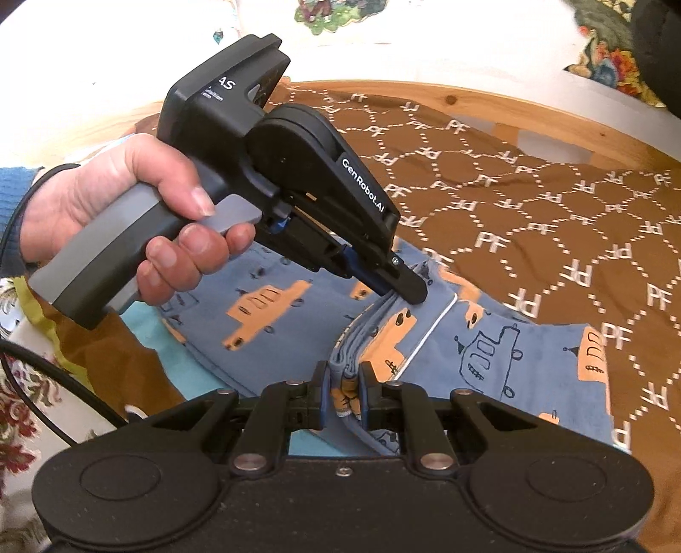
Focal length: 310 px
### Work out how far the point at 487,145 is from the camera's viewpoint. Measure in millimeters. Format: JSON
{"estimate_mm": 468}

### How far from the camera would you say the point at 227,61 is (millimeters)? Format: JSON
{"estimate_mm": 126}

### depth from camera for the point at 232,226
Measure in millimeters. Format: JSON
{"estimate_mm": 156}

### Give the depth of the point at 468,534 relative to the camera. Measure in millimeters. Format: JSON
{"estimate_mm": 36}

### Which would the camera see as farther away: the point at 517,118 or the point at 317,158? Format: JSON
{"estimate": "point at 517,118"}

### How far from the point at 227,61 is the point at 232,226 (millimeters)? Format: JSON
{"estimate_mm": 92}

